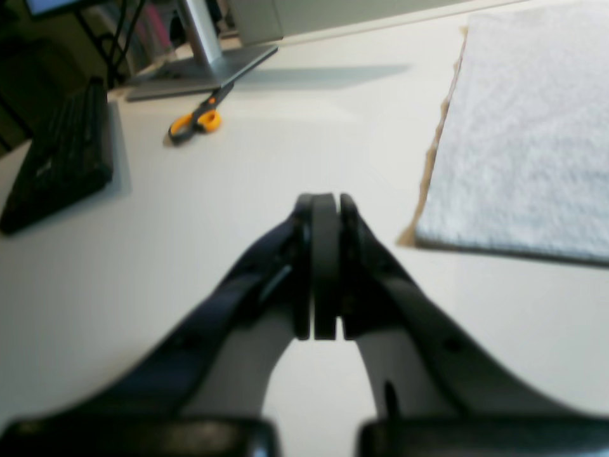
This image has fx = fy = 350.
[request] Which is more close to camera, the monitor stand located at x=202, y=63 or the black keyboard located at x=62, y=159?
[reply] the black keyboard
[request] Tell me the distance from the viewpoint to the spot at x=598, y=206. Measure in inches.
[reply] about 8.3 inches
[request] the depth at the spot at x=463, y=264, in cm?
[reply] about 21.7 centimetres
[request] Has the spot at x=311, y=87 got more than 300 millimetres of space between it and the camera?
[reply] yes
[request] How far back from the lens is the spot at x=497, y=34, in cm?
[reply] about 46.6 centimetres
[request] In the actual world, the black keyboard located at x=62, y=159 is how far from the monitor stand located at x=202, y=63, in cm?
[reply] about 40.6 centimetres
